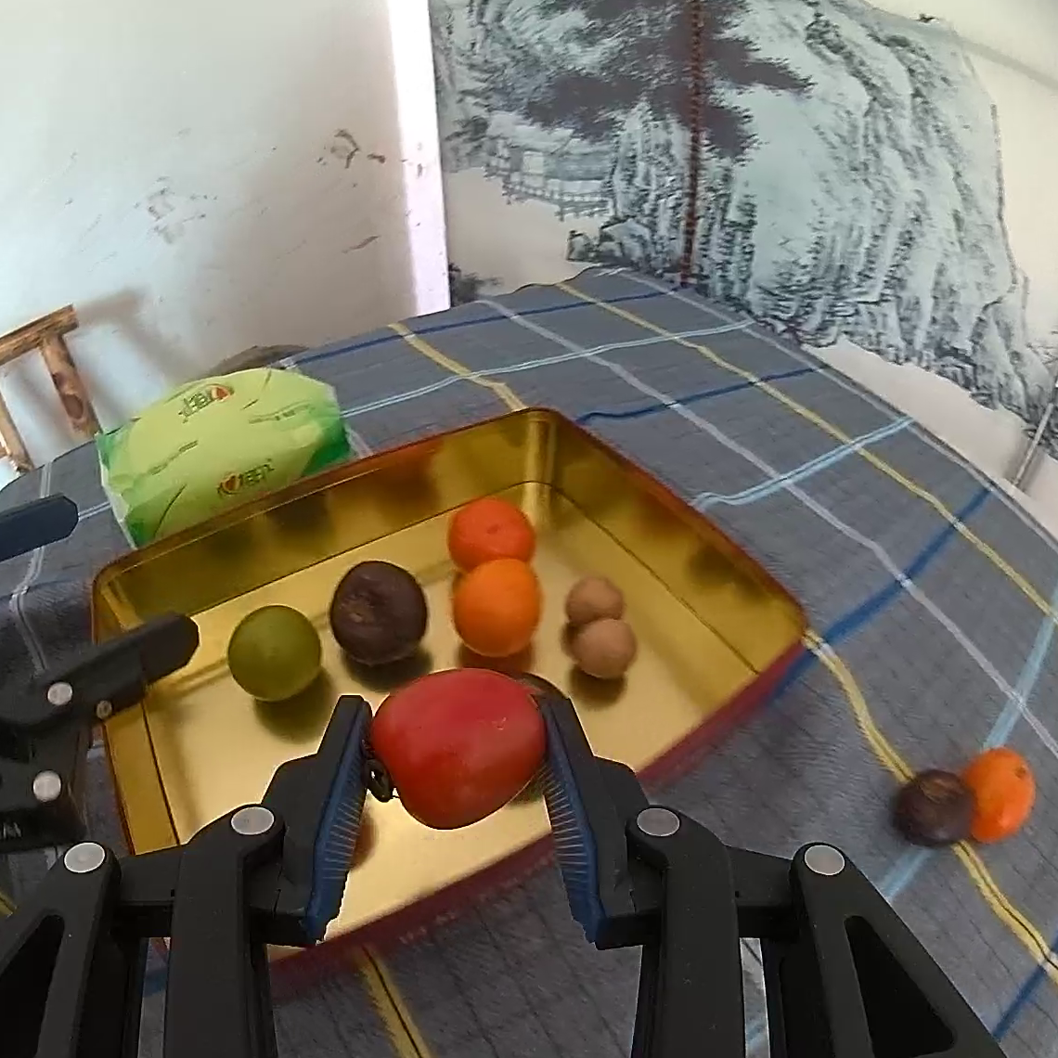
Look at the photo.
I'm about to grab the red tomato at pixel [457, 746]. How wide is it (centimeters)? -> 3.2 centimeters.
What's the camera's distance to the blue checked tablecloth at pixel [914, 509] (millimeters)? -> 297 millimeters.
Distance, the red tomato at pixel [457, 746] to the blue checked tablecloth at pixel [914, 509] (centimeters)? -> 38.1 centimeters.
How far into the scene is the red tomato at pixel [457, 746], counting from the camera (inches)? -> 4.0 inches.
